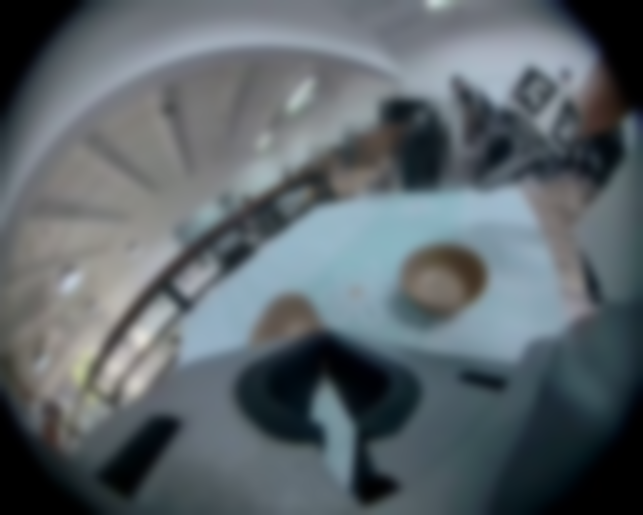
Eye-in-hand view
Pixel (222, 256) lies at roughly 568.3 centimeters from the camera.
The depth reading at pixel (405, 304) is 20.7 centimeters.
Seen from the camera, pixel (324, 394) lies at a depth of 15.5 centimeters.
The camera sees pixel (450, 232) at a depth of 26.4 centimeters.
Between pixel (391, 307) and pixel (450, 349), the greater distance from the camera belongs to pixel (391, 307).
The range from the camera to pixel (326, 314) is 26.4 centimeters.
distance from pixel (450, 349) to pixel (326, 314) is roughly 19.7 centimeters
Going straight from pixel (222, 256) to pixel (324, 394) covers 688.4 centimeters.
